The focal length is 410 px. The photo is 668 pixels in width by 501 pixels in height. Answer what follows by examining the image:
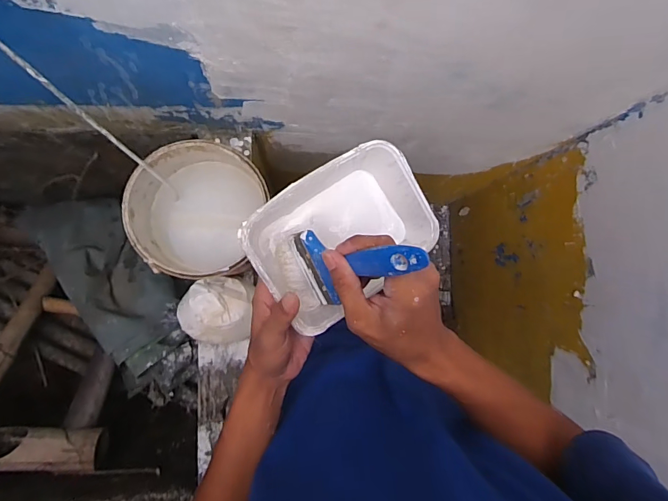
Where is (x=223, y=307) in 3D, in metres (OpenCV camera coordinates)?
(-0.176, 0.092, 0.677)

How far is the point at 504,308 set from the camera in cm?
110.3

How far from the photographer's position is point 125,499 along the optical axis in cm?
72.4

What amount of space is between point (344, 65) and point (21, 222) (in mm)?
1221

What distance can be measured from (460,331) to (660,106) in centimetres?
97.4

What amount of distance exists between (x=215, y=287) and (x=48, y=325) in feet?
2.563

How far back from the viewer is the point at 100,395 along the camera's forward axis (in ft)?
3.000

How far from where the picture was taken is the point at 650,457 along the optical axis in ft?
2.072

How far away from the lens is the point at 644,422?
2.092 ft

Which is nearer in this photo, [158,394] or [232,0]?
[232,0]

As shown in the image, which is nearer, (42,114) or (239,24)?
(239,24)

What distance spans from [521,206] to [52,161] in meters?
1.058

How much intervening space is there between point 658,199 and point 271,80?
0.603 m

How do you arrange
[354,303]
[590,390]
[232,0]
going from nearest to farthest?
[354,303], [232,0], [590,390]

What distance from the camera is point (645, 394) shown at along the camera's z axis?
24.90 inches

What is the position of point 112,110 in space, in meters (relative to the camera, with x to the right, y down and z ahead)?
(-0.348, -0.221, 0.674)

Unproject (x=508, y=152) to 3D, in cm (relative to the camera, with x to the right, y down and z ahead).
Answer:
(38.7, -21.7, 89.6)

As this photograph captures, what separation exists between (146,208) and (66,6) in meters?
0.262

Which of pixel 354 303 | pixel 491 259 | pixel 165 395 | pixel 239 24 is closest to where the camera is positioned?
pixel 354 303

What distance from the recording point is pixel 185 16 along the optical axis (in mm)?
424

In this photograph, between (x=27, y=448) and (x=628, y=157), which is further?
(x=27, y=448)

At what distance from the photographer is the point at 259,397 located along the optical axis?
0.411 metres

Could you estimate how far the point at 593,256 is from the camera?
75.5cm
